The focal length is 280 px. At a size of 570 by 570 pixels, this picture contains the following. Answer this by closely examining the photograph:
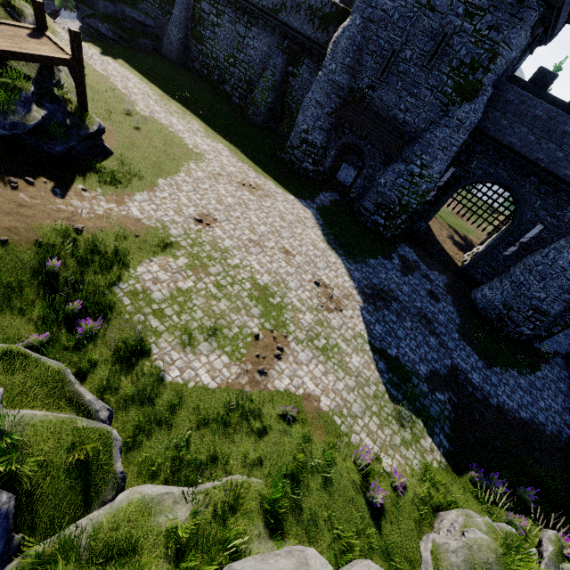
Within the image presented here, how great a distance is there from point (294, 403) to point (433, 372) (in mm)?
7937

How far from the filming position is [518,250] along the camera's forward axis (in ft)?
68.9

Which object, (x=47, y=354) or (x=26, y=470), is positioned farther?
(x=47, y=354)

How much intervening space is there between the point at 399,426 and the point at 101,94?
26.6 meters

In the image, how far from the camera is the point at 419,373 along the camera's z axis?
13422mm

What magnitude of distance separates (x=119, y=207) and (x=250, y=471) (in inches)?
482

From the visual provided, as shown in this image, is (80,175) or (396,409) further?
(80,175)

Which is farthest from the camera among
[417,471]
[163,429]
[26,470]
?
[417,471]

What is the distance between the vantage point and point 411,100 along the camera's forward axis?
18.5 metres

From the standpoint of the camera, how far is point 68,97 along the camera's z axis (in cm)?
1384

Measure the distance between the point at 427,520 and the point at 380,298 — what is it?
10068 millimetres

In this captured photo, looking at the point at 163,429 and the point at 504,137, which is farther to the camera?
the point at 504,137

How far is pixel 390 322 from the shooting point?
49.7 ft

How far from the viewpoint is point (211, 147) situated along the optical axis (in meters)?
20.6

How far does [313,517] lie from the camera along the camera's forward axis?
25.3ft

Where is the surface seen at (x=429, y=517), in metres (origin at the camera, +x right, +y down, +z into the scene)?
(4.48, 7.18, 8.82)

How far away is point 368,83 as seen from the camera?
19531 millimetres

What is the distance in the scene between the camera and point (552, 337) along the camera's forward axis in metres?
21.8

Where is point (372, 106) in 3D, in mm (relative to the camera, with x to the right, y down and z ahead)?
(6137, -12492, 19938)

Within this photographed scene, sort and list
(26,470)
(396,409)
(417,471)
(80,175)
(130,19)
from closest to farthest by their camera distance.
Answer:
(26,470)
(417,471)
(396,409)
(80,175)
(130,19)

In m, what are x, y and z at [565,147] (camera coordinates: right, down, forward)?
(16.92, -8.31, 17.22)

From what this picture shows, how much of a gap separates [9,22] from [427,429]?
2491 cm

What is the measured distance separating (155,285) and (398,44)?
2028cm
